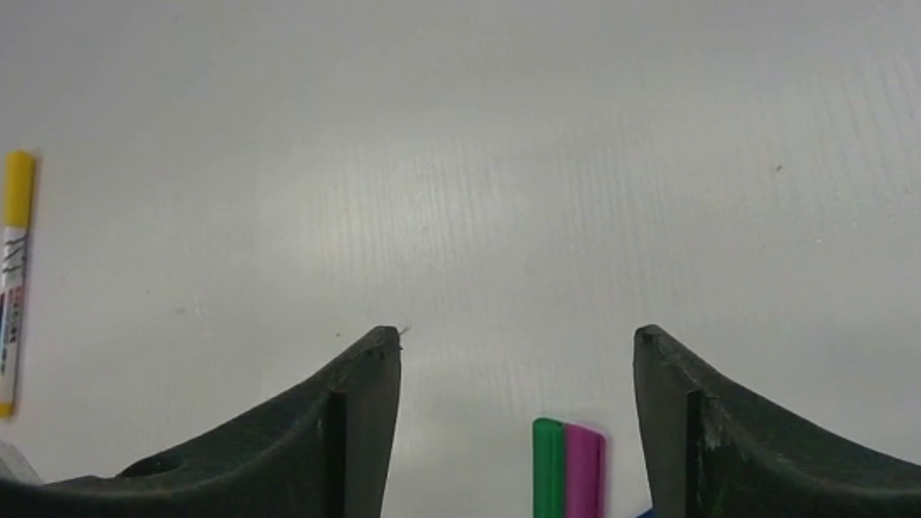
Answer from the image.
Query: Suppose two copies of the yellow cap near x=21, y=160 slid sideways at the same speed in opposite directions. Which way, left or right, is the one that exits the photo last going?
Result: Right
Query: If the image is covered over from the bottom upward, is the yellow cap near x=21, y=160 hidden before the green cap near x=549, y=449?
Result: No
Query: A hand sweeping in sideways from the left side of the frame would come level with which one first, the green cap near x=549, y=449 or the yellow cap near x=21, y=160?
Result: The yellow cap
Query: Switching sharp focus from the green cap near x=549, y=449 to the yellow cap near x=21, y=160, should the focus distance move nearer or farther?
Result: Farther
